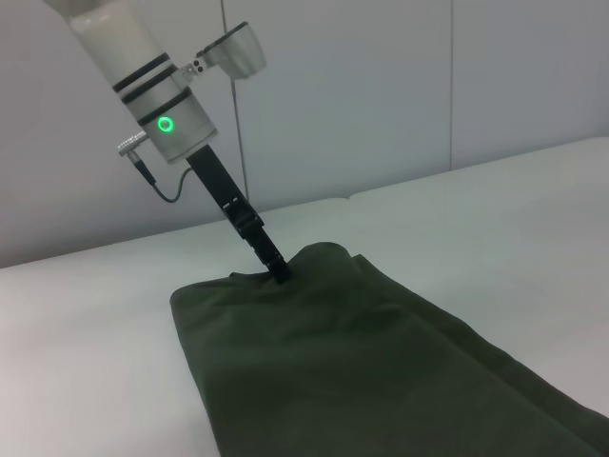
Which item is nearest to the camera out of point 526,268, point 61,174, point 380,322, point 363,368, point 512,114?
point 363,368

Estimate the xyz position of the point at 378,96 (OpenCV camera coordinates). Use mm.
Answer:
(112, -219, 946)

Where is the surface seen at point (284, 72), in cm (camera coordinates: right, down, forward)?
(-3.9, -23.8, 87.4)

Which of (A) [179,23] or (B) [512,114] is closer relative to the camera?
(A) [179,23]

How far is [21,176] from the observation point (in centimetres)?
78.3

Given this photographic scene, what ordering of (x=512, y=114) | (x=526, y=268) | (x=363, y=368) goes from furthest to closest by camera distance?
1. (x=512, y=114)
2. (x=526, y=268)
3. (x=363, y=368)

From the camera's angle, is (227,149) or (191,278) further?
(227,149)

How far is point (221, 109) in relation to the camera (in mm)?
855

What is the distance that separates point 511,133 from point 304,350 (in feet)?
2.435

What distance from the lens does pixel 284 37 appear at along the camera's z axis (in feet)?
2.820

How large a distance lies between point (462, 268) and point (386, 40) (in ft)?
1.468

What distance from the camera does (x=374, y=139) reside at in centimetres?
96.6

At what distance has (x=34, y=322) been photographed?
2.006 feet

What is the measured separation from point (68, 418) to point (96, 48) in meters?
0.295

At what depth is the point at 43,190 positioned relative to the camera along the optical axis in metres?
0.798

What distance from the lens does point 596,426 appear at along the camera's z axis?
0.385 metres

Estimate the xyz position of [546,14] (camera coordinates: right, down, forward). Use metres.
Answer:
(0.415, -0.378, 1.020)

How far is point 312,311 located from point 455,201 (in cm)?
39.9

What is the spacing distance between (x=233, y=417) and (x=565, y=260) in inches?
16.13

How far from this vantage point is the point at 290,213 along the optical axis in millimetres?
883

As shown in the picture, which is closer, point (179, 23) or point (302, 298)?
point (302, 298)

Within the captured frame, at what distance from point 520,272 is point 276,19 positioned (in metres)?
0.502

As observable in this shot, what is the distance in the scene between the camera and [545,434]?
0.381m
